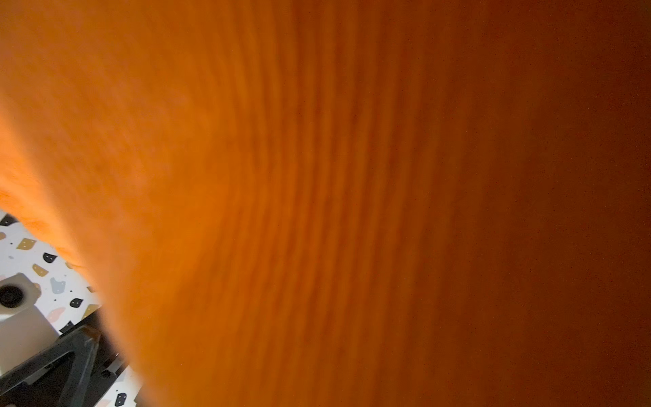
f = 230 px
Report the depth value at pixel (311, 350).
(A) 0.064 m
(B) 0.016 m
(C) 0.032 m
A
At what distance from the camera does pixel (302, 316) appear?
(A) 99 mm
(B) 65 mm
B
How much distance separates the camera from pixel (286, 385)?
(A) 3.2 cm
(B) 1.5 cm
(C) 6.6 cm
C
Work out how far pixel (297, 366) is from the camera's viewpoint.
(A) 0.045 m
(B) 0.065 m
B
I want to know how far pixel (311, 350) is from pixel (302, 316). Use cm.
0.9 cm
